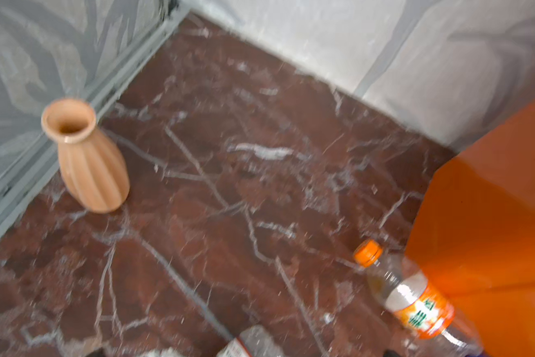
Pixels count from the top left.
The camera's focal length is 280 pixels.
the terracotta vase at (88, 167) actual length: 11.9 centimeters
